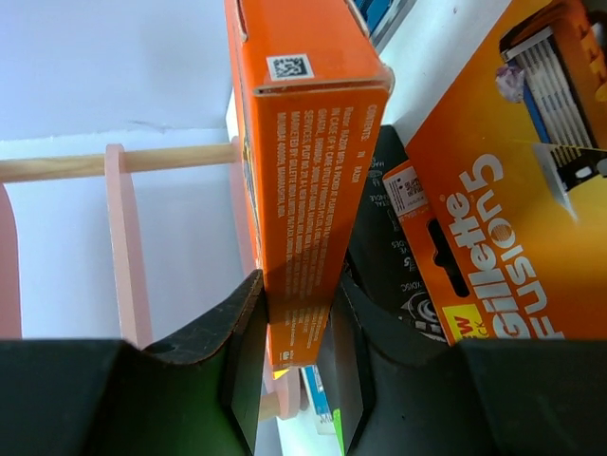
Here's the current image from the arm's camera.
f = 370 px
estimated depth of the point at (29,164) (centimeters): 46.4
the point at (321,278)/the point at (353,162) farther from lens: point at (321,278)
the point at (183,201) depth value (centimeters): 73.1
